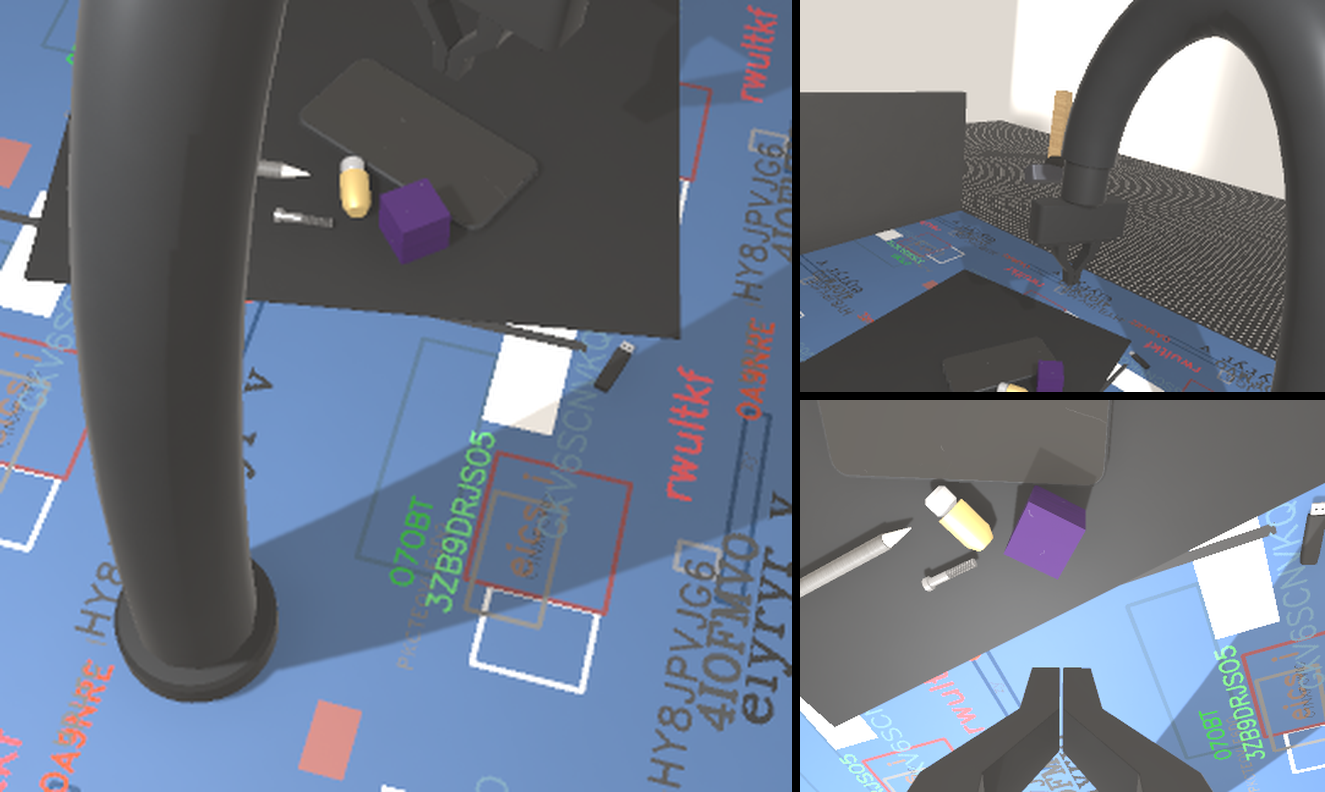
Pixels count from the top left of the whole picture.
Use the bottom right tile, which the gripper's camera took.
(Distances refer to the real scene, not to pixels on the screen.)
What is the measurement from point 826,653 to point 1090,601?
0.201 metres

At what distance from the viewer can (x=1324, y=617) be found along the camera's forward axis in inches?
12.03

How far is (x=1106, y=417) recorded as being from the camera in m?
0.243

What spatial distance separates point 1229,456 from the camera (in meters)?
0.257

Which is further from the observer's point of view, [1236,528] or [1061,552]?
[1236,528]

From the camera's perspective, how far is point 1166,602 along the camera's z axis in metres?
0.306

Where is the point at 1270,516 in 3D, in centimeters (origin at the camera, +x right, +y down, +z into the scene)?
(12.5, -4.8, 27.4)

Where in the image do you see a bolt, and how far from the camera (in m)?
(947, 575), 0.295 m

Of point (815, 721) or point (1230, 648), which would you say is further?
point (815, 721)

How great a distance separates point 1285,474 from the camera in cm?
26.0

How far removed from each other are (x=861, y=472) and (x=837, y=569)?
6.7cm

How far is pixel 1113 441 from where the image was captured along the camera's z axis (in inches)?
10.10

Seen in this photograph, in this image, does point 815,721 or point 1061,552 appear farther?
point 815,721

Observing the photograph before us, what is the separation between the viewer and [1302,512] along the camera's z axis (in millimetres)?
271

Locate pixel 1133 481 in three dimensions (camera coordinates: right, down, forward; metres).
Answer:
(0.042, -0.067, 0.267)

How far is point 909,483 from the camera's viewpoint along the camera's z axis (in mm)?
274

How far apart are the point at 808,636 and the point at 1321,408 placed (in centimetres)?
36.0

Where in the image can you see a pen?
(842,565)

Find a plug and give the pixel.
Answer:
[959, 518]

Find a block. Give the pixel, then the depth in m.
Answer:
(1046, 532), 0.249 m

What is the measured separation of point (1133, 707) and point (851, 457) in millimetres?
257
